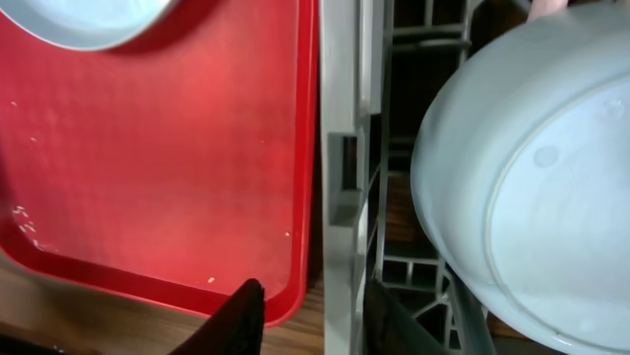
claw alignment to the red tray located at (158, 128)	107 mm left; 10 mm up
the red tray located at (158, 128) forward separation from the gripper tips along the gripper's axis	143 mm
